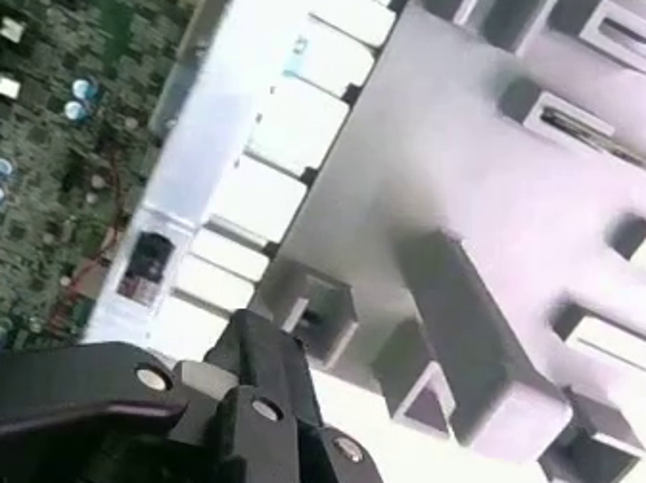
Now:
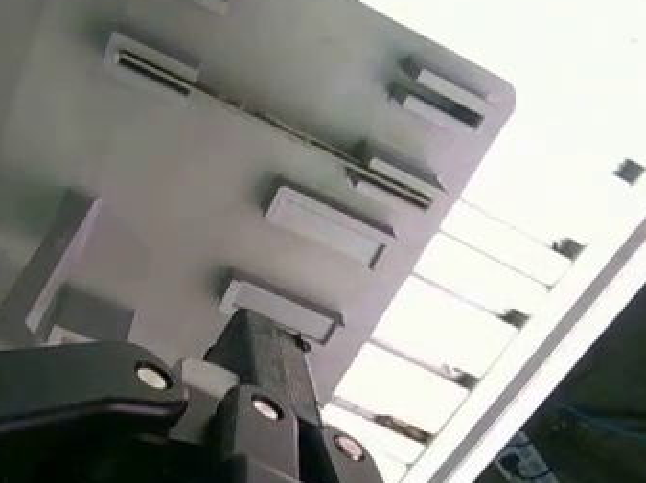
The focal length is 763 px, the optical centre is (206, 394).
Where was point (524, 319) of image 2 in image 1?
out of view
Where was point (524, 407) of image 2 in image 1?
out of view
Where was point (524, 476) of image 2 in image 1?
hidden
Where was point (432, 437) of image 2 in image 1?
out of view
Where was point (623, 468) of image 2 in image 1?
out of view
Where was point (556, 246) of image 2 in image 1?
out of view
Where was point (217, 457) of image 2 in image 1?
on the gripper
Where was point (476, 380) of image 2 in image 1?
out of view
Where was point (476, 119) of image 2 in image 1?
out of view
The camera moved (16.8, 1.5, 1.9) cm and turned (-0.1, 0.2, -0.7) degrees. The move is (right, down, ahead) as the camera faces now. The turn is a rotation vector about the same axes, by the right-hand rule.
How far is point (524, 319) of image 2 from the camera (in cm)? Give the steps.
Match in image 1: out of view, so can't triangulate
Depth ≈ 36.9 cm
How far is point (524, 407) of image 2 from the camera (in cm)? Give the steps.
Match in image 1: out of view, so can't triangulate
Depth ≈ 38.9 cm
